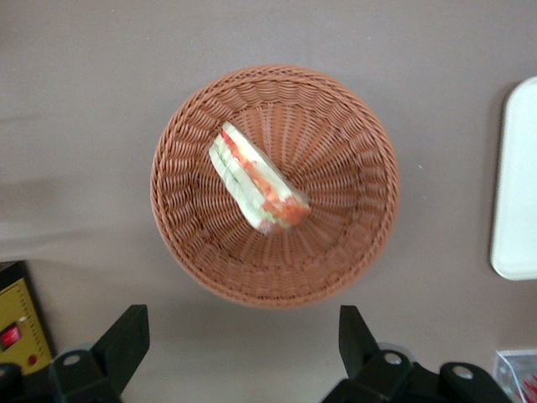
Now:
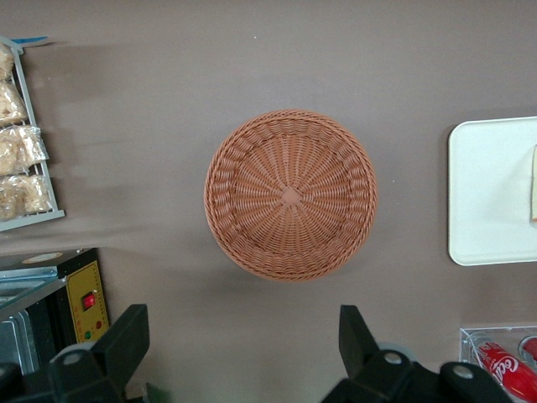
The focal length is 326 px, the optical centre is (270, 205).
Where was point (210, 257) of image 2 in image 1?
[172, 270]
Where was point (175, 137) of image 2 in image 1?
[110, 109]
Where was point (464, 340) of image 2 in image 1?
[501, 367]
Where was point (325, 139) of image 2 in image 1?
[323, 109]
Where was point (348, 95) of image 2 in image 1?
[359, 40]
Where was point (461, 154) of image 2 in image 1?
[522, 126]
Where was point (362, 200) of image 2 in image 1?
[377, 197]
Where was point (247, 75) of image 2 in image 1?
[207, 12]
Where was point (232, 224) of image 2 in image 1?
[197, 230]
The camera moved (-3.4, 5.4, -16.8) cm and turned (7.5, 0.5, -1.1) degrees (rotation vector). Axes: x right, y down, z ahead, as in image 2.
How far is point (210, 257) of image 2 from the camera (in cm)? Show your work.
In image 1: (172, 270)
Lens distortion: small
Corrected for the turn = (172, 270) rotated by (-7.5, -0.5, 1.1) degrees = (164, 314)
Parallax in y = 314 - 257 = 57 px
Pixels from centre = 314 - 205 = 109 px
Depth = (focal length * move down - pixels from centre * move ahead) / parallax = (326 * 5.4 - 109 * (-16.8)) / 57 = (1760.4 - (-1831.2)) / 57 = 3591.6 / 57 = 63.0 cm
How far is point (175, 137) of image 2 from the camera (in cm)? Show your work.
In image 1: (110, 109)
Lens distortion: small
Corrected for the turn = (110, 109) rotated by (-7.5, -0.5, 1.1) degrees = (113, 151)
Parallax in x = 113 - 175 = -62 px
Pixels from centre = 113 - 270 = -157 px
Depth = (focal length * move right - pixels from centre * move ahead) / parallax = (326 * (-3.4) - (-157) * (-16.8)) / (-62) = (-1108.4 - 2637.6) / (-62) = -3746 / (-62) = 60.4 cm
